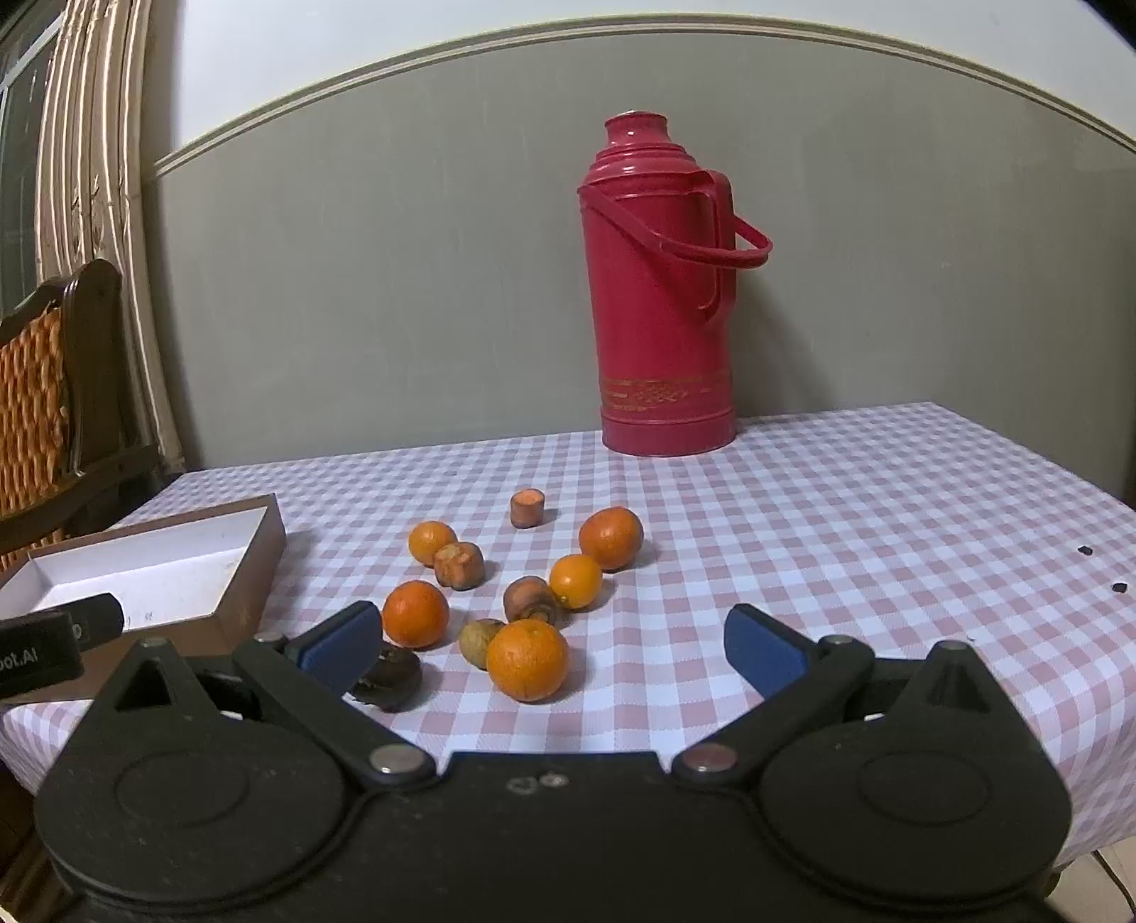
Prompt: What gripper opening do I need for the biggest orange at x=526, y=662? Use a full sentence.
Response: The biggest orange at x=526, y=662 is roughly 3.7 cm across.

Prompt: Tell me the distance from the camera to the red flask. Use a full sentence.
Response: Looking through the camera, the red flask is about 45.7 cm away.

